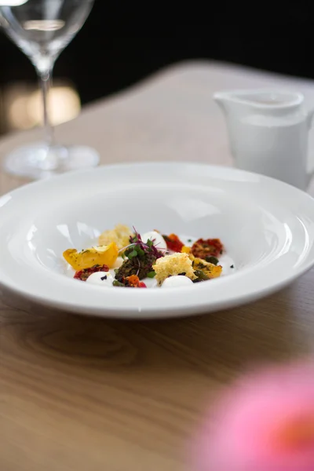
**Question:** Any idea how far the sun-dried tomato piece at [89, 272] is from the wine glass stem at [45, 105]? No need to be exact.
**Answer:** 0.38 m

**Question:** Distance of the jug spout at [229, 101] relative to the white sauce dollop at [177, 282]? No need to be exact.
**Answer:** 0.26 m

**Question:** What depth would a depth sensor at the camera report for the wine glass stem at [45, 105]? No need to be exact.
**Answer:** 1.16 m

**Question:** what is distance between the spot at [106, 368] and the yellow crisp at [92, 257]
No need to be exact.
**Answer:** 0.12 m

**Question:** What's the depth of the jug spout at [229, 101] in this frame? No need to be exact.
**Answer:** 0.99 m

**Question:** Find out if the sun-dried tomato piece at [89, 272] is farther than 1.1 m from the camera
Yes or no?
**Answer:** No

